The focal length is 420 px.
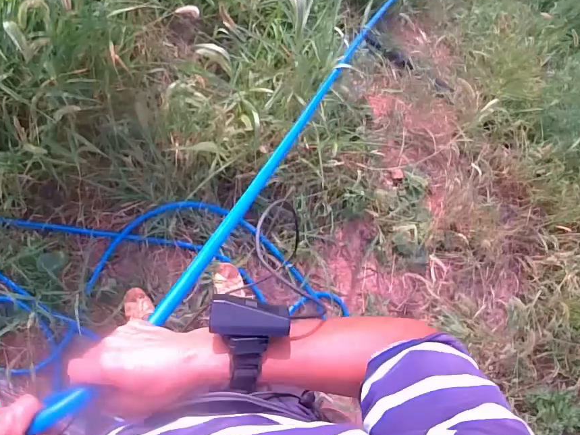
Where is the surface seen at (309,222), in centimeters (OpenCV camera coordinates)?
(6.9, 1.8, 144.5)

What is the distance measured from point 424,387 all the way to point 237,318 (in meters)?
0.169

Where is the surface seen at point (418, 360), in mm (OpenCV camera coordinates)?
(119, 128, 346)

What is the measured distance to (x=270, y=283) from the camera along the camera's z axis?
1.404 metres

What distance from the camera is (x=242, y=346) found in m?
0.352

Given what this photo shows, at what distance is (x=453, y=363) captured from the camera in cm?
34.6

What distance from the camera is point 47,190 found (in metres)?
1.185

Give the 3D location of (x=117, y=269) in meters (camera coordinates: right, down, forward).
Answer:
(-0.535, 0.175, 1.232)

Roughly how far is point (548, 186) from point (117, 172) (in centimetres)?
178.3

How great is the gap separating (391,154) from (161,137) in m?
0.956

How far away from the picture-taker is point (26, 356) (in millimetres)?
1062

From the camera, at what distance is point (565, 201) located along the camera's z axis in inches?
63.81

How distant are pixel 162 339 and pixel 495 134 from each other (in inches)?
75.00

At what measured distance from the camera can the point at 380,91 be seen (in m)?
1.819

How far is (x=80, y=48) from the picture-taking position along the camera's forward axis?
0.934 metres

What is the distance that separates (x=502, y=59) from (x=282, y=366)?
206.8 cm

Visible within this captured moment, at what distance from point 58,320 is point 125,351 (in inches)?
38.81

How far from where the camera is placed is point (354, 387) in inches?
14.41
